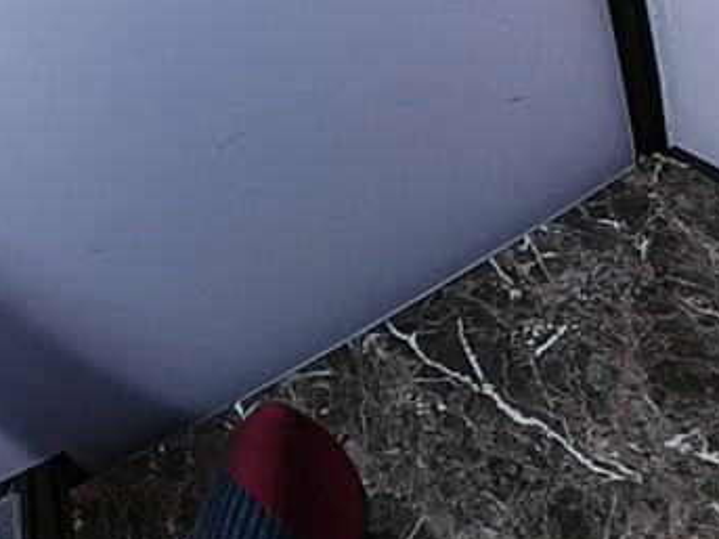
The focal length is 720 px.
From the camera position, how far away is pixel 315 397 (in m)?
0.641

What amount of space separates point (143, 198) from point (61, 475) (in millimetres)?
298

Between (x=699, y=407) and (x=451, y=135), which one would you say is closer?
(x=699, y=407)

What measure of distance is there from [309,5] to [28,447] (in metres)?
0.515

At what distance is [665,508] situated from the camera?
0.442 m

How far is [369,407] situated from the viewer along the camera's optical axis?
1.999ft

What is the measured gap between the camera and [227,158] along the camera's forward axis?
0.606m

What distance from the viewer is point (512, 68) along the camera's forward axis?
2.209ft

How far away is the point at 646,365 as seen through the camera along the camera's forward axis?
21.10 inches

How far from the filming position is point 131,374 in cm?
67.4

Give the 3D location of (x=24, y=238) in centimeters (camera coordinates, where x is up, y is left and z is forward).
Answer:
(2.3, 28.8, 57.2)

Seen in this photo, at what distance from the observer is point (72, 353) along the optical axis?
640mm

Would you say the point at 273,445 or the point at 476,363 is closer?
the point at 273,445

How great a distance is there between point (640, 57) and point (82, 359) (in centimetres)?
64.4

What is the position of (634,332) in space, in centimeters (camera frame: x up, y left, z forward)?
(-5.5, -22.7, 56.5)

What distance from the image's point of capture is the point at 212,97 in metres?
0.575

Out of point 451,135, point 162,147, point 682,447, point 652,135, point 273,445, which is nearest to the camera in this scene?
point 273,445

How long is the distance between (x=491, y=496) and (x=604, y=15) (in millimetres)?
492

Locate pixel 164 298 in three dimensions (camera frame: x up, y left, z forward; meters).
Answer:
(-0.029, 0.179, 0.646)

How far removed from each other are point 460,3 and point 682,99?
0.893 feet

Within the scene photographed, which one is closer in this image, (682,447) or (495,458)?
(682,447)

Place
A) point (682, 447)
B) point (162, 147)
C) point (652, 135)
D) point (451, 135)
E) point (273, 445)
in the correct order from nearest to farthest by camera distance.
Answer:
point (273, 445)
point (682, 447)
point (162, 147)
point (451, 135)
point (652, 135)

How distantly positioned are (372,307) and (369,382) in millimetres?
121
